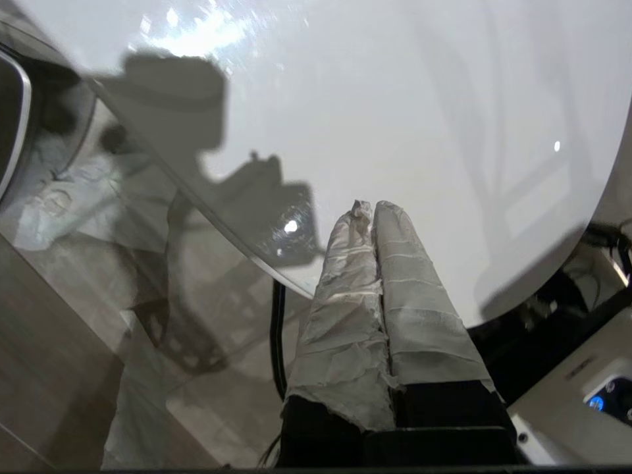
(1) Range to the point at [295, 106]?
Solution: Estimated at 28.4 centimeters.
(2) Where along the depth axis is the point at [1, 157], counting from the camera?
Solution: It's about 38.3 centimeters away.
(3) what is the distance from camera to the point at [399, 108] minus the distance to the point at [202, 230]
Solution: Approximately -43.2 centimeters.
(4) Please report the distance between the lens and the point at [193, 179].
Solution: The point at [193, 179] sits about 28.0 centimeters away.
